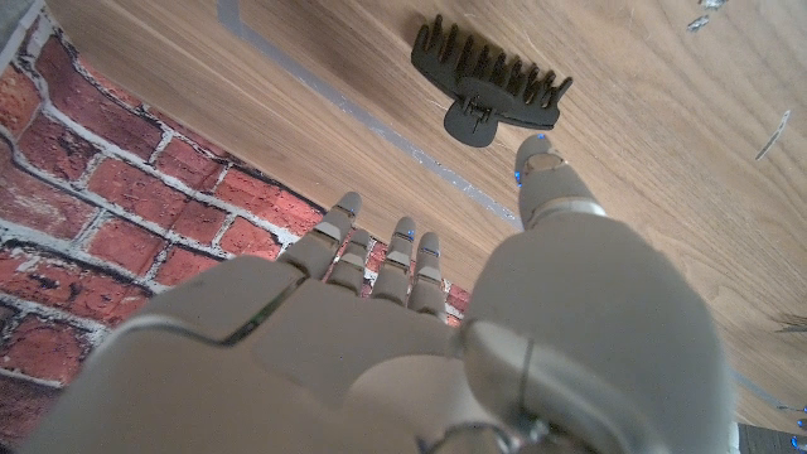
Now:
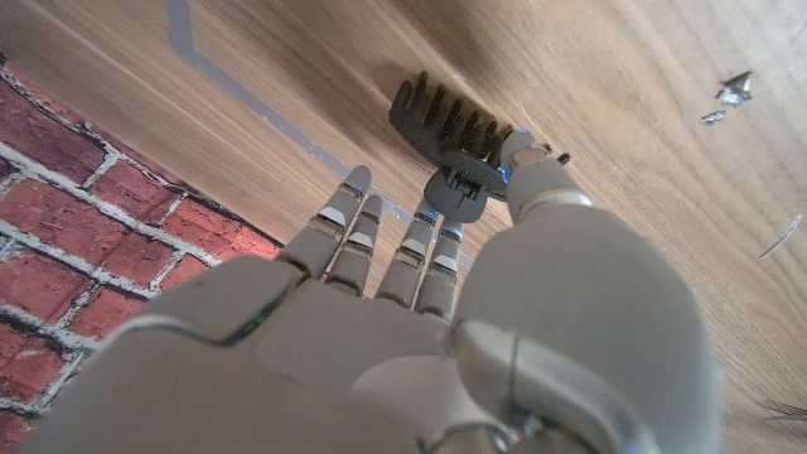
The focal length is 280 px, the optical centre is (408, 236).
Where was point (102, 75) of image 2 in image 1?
[160, 56]
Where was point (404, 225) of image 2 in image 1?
[426, 170]
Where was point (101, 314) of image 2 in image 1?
[177, 268]
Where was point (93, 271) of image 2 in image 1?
[166, 234]
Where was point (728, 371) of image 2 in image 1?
[739, 286]
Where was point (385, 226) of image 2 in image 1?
[410, 174]
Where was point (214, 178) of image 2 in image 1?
[256, 145]
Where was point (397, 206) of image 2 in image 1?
[420, 151]
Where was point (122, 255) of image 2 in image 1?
[186, 219]
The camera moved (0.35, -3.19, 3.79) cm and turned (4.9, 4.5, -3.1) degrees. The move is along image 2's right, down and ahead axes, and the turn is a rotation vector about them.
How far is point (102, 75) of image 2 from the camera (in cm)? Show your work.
In image 1: (160, 56)
Lens distortion: small, but non-square pixels can throw off triangulation
Depth by eye ≈ 28.3 cm
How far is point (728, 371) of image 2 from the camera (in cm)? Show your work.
In image 1: (739, 286)
Lens distortion: small, but non-square pixels can throw off triangulation
Depth by eye ≈ 28.9 cm
